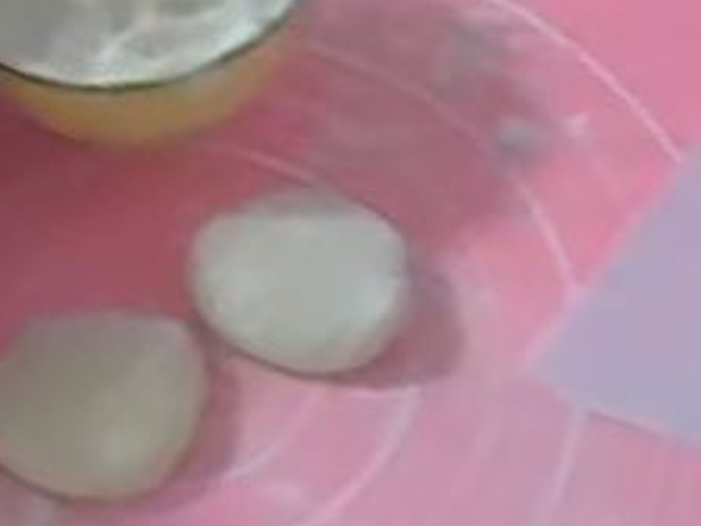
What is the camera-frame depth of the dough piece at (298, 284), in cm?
53.2
